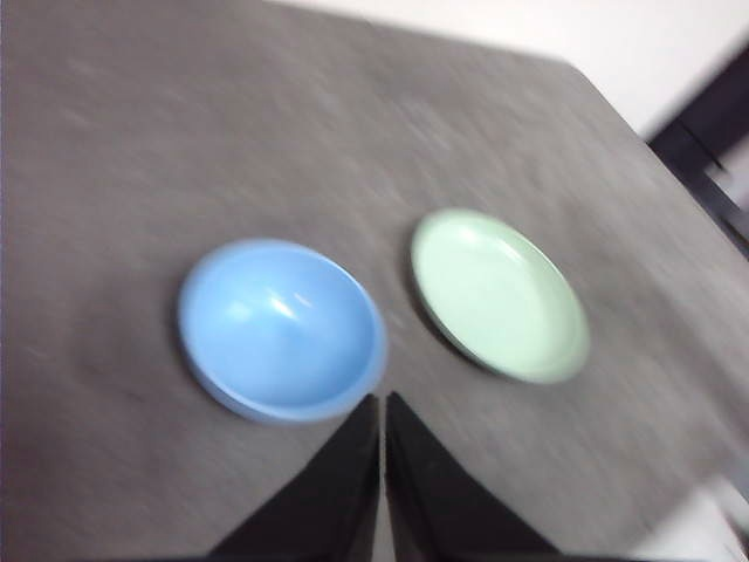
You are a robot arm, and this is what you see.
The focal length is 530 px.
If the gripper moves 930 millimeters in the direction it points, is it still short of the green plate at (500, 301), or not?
No
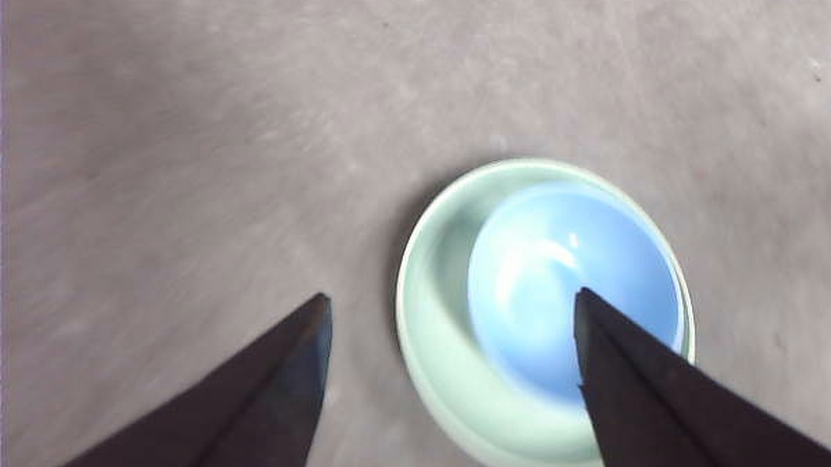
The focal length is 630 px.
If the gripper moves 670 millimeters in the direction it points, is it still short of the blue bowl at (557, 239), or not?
No
